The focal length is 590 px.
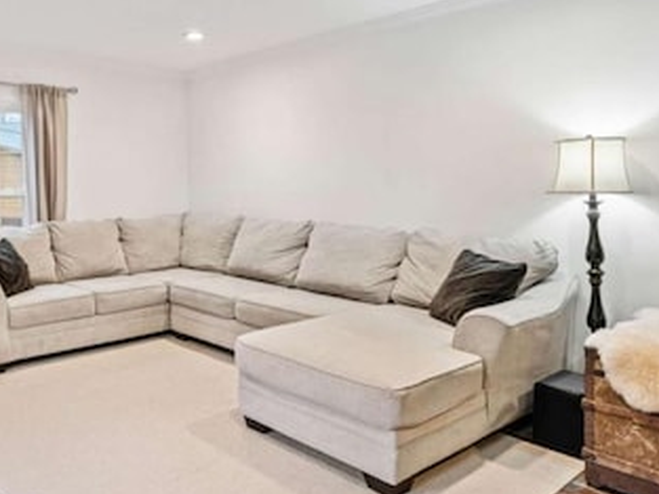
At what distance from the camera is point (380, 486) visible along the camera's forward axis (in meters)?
2.59

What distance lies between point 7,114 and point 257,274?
247 centimetres

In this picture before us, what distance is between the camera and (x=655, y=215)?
3416 mm

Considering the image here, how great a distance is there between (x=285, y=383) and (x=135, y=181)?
3325 millimetres

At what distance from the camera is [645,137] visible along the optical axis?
3.41 meters

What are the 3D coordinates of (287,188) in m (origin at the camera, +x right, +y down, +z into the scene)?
(-0.39, -0.51, 5.05)

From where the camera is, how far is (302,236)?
180 inches

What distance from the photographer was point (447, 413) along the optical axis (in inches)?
109

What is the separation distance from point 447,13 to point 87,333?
3.27m

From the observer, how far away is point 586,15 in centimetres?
350

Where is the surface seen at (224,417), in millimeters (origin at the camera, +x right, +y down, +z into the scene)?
(-572, 881, 3155)

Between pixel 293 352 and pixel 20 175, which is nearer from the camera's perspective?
pixel 293 352

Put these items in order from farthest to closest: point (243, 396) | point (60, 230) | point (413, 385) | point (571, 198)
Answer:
point (60, 230) → point (571, 198) → point (243, 396) → point (413, 385)

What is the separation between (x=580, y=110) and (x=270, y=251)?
2221 millimetres

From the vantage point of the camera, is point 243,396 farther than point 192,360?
No

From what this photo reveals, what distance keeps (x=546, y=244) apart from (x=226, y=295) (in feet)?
6.47

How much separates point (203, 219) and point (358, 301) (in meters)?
1.90

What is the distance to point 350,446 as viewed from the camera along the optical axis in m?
2.63

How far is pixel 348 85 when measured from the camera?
14.9 ft

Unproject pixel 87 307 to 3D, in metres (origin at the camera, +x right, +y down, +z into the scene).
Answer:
(-1.70, 0.44, 3.96)

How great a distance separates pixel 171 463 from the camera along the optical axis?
2.64 metres

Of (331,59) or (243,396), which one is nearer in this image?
(243,396)

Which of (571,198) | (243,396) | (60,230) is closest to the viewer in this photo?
(243,396)
